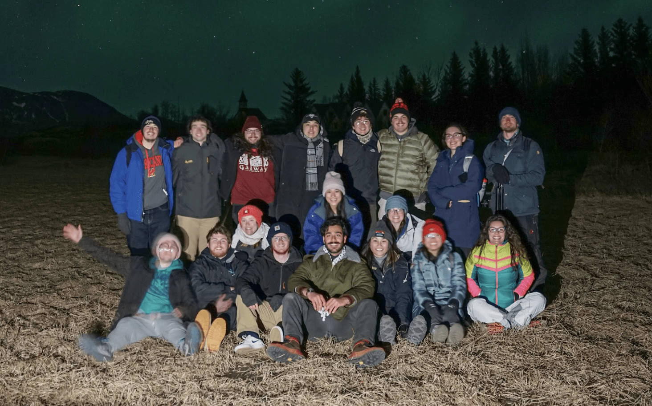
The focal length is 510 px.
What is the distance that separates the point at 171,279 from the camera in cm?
438

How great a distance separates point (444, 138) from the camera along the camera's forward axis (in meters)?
5.50

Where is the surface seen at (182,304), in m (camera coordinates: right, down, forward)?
(-1.22, 0.87, 4.36)

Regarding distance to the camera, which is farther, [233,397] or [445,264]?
[445,264]

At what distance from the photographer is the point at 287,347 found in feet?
12.8

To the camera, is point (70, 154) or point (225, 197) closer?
point (225, 197)

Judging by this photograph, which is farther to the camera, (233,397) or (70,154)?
(70,154)

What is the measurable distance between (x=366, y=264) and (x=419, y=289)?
57cm

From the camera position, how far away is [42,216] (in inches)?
450

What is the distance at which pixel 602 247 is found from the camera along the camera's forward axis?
8.20m

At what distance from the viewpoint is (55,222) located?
10695 millimetres

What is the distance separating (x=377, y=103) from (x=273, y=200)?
2109 inches

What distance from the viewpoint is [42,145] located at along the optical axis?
113 feet

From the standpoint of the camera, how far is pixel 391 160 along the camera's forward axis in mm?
5883

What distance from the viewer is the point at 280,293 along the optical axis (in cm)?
475

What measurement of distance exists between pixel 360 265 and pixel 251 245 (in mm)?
1184

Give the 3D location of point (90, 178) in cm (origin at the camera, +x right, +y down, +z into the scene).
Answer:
(-933, -96, 2025)

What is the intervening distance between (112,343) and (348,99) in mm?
69370

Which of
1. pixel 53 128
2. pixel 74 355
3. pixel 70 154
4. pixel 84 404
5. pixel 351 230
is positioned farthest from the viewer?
pixel 53 128

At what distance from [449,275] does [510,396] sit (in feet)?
4.63

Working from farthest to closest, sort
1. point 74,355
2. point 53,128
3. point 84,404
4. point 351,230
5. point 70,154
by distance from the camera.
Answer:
1. point 53,128
2. point 70,154
3. point 351,230
4. point 74,355
5. point 84,404

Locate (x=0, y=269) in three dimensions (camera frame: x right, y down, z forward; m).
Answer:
(-4.49, 0.91, 7.06)

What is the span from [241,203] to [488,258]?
2773 millimetres
